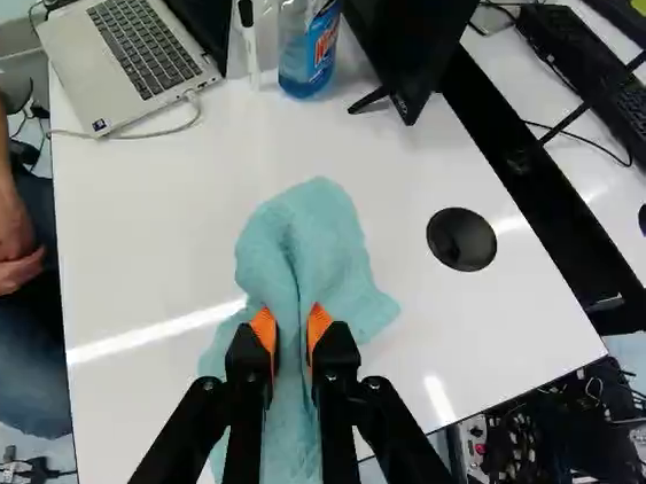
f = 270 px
The marker at (248, 38) and the laptop at (135, 55): which one is nearer to the camera? Reply in plain English.
=> That's the marker.
Estimate the round black disc at (460, 239)'s real width, not how big it looks in the image. Give it in cm. Reply in plain English.
=> 9.0cm, roughly.
What's the range from the camera to the round black disc at (460, 239)? Give it in cm. Reply in plain English.
=> Estimated at 35.1cm.
At what distance from the camera does the spray bottle at (309, 49) appear? Give it in cm. Reply in plain English.
=> 36.0cm from the camera.
